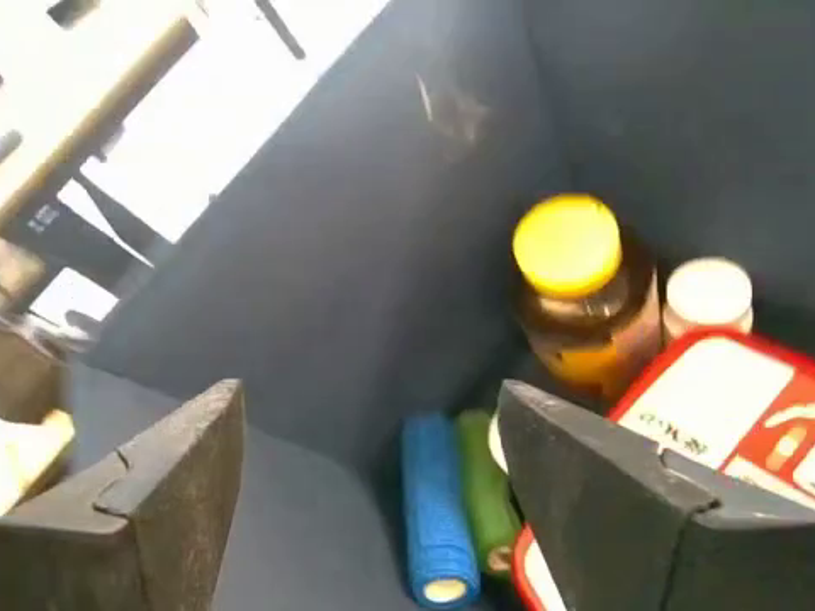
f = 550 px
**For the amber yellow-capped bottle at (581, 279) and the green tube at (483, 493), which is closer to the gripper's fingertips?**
The amber yellow-capped bottle

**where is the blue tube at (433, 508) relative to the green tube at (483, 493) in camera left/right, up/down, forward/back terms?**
3.0 cm to the left, then 0.2 cm down, then 1.7 cm back

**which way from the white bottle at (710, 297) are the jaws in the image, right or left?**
Left

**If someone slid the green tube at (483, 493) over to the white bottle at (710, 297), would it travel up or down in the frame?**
Up

